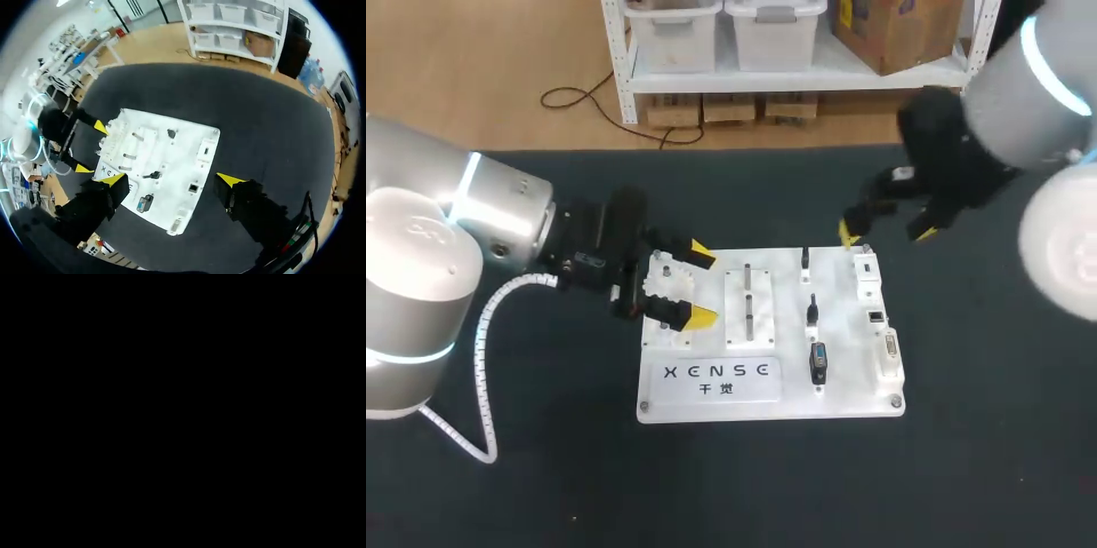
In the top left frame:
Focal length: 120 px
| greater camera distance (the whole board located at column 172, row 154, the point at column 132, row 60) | point at column 132, row 60 |
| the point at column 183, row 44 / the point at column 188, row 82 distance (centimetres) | 169.5 |
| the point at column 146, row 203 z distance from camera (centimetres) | 19.9 |
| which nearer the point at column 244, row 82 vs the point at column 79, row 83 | point at column 244, row 82 |
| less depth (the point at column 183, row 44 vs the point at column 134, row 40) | point at column 183, row 44 |
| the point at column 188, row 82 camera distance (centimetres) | 32.5 |
